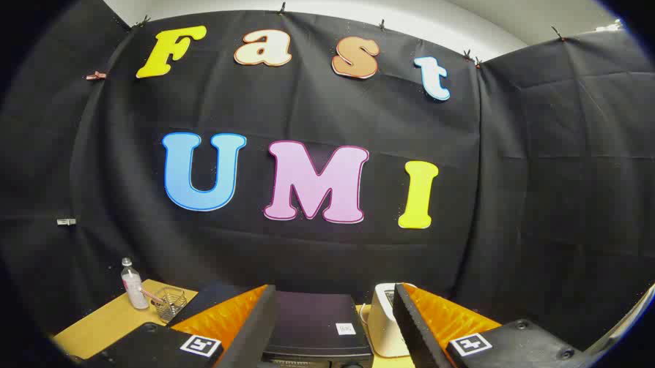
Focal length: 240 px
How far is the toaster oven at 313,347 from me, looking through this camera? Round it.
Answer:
Roughly 27 centimeters
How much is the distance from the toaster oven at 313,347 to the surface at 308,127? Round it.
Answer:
Roughly 78 centimeters
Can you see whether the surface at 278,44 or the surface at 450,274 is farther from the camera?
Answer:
The surface at 450,274
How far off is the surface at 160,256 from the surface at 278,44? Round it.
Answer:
Roughly 108 centimeters
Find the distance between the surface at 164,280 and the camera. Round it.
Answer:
Roughly 70 centimeters
